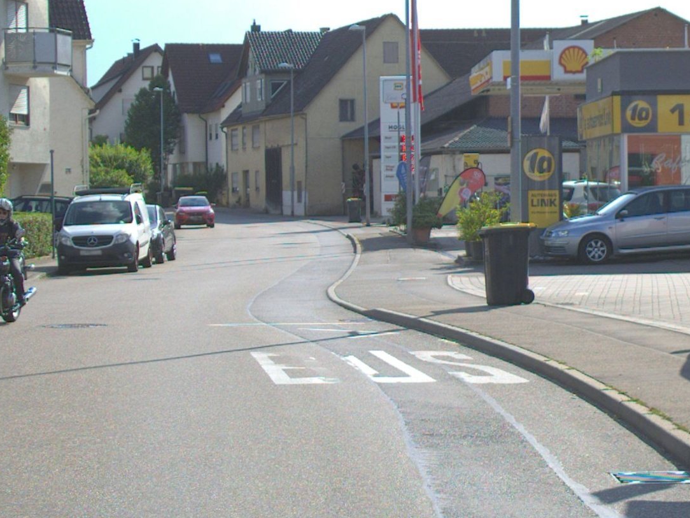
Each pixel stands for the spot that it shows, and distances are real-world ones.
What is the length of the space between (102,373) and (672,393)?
215 inches

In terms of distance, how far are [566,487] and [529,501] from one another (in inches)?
27.9

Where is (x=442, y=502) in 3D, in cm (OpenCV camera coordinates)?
(50, 125, 1130)

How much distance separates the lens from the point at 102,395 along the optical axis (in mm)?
17447

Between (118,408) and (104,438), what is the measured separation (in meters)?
2.04

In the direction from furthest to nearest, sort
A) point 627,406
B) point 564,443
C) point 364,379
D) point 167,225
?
point 167,225 > point 364,379 > point 627,406 > point 564,443

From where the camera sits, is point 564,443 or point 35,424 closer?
point 564,443

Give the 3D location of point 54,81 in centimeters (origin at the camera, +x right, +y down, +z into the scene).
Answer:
(-982, -593, 7377)

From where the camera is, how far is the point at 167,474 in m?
12.4

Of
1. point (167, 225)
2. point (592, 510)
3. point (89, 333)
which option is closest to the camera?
point (592, 510)

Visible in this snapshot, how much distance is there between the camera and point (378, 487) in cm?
1187

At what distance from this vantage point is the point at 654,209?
43.6 meters

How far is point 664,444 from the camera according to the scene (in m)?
14.3

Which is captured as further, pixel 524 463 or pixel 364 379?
pixel 364 379

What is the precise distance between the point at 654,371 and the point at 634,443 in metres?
4.01

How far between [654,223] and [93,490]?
3276cm

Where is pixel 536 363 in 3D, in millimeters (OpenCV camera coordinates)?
(1848, 1000, 20963)

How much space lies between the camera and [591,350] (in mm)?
20688

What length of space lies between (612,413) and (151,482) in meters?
5.07

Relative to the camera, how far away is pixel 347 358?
2131 cm

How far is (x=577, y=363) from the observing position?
19.4 m

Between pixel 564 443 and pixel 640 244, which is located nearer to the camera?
pixel 564 443

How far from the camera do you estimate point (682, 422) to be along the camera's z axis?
14.5 m
